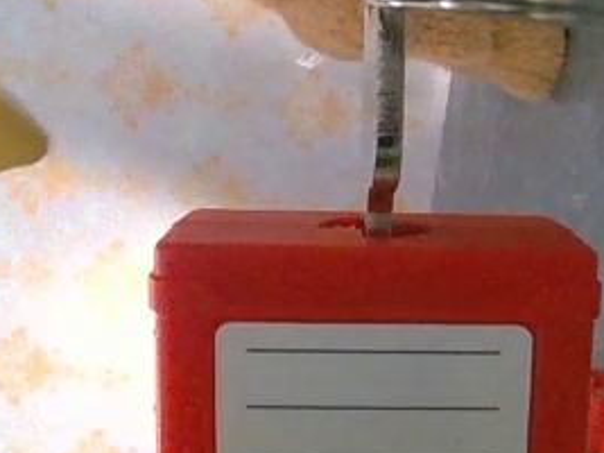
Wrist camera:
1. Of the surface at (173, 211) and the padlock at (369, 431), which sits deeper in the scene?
The surface at (173, 211), it's more distant.
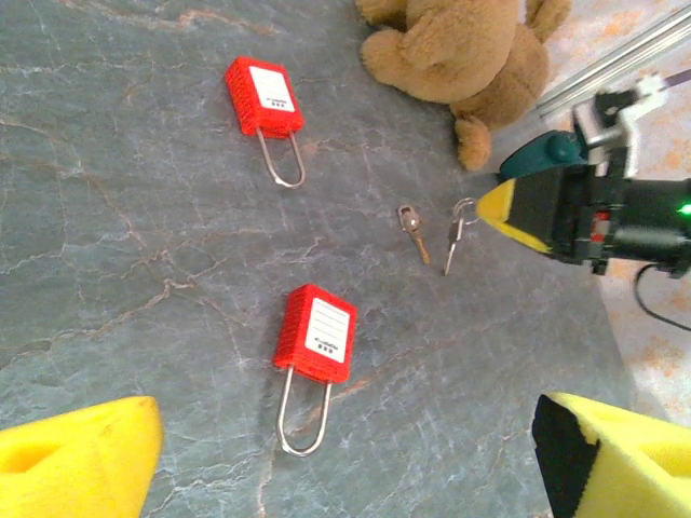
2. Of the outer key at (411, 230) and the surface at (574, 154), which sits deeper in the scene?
The surface at (574, 154), it's more distant.
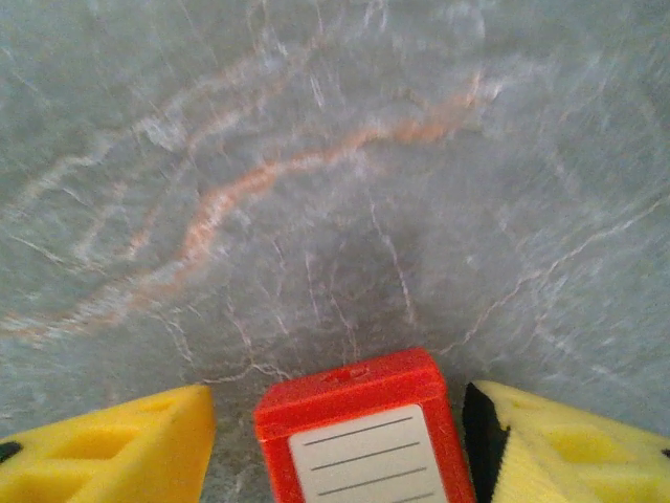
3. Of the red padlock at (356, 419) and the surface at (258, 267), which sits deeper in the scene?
The surface at (258, 267), it's more distant.
